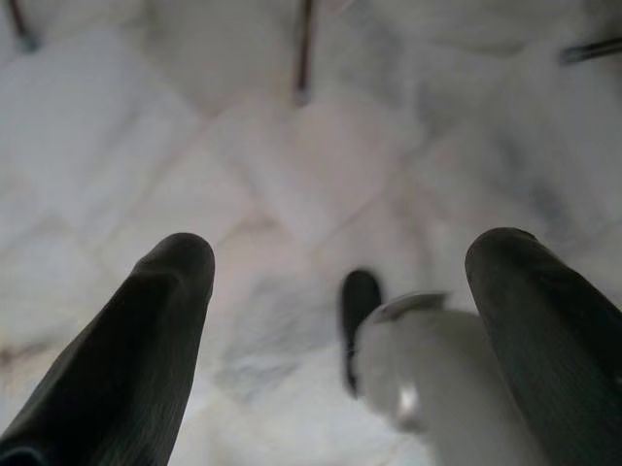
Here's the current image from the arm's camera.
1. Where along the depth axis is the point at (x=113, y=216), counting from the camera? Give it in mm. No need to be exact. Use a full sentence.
The z-distance from the camera to the point at (x=113, y=216) is 616 mm.
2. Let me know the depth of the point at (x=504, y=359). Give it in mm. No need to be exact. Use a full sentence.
Judging by eye, the point at (x=504, y=359) is 84 mm from the camera.
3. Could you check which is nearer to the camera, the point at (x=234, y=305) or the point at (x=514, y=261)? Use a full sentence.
Between the point at (x=234, y=305) and the point at (x=514, y=261), the one that comes first in depth is the point at (x=514, y=261).
